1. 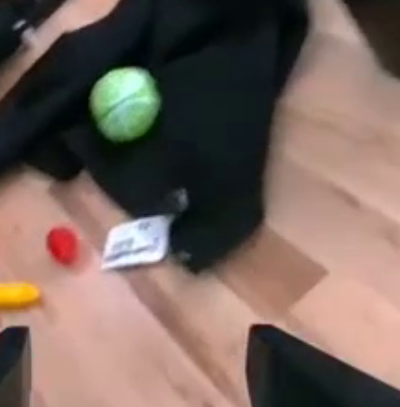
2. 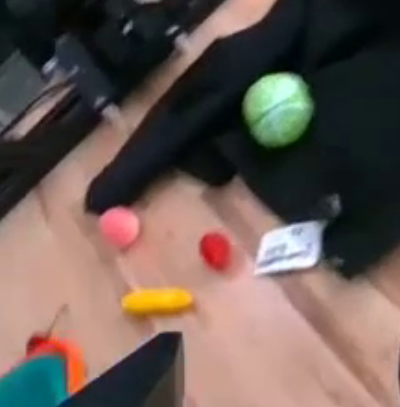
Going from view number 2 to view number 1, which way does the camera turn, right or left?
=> right
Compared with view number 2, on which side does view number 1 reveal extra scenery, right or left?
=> right
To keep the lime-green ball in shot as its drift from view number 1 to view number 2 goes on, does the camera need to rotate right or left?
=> right
